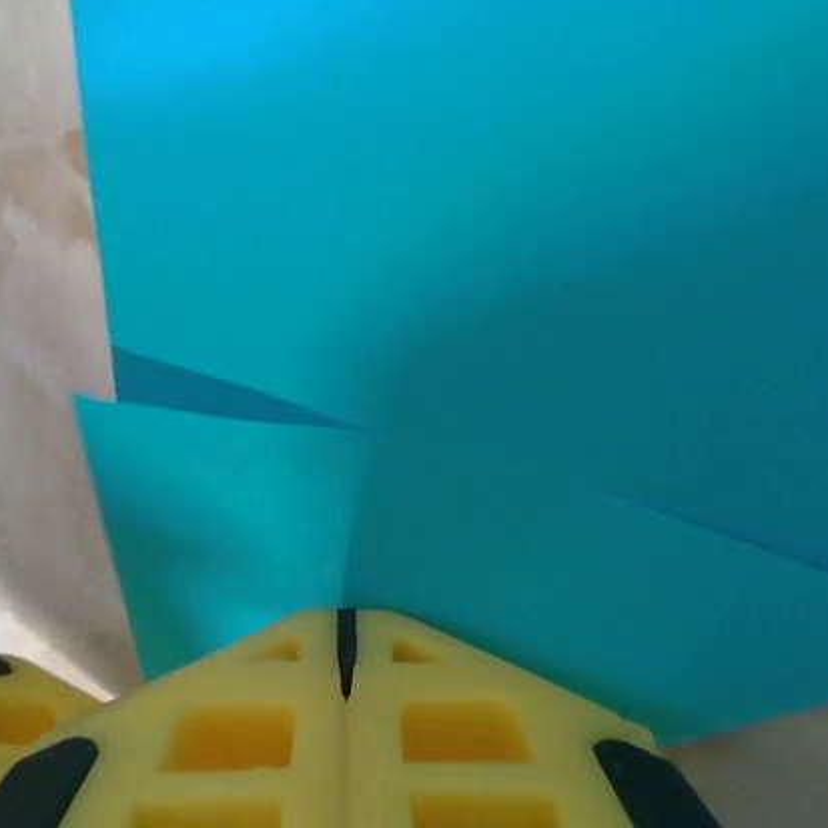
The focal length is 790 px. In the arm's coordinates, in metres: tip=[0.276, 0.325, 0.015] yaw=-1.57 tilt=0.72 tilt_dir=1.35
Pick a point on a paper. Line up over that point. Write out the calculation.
Paper: at (546, 167)
Where the gripper would land: (369, 638)
Offset right in the image ≈ 0.018 m
Offset up in the image ≈ 0.057 m
Image right, in the arm's axes = (cos(yaw), sin(yaw)) = (cos(-1.57), sin(-1.57)) = (0.001, -1.000)
Image up, in the arm's axes = (-sin(yaw), cos(yaw)) = (1.000, 0.001)
Move = offset right × image right + offset up × image up = 0.018 × (0.001, -1.000) + 0.057 × (1.000, 0.001) = (0.057, -0.018) m
Goal = tip + move = (0.276, 0.325) + (0.057, -0.018) = (0.333, 0.307) m
Length of the move = √(0.057² + (-0.018)²) = 0.060 m
Lined up before the move (within 0.02 m)? 0.060 ≥ 0.02, so no
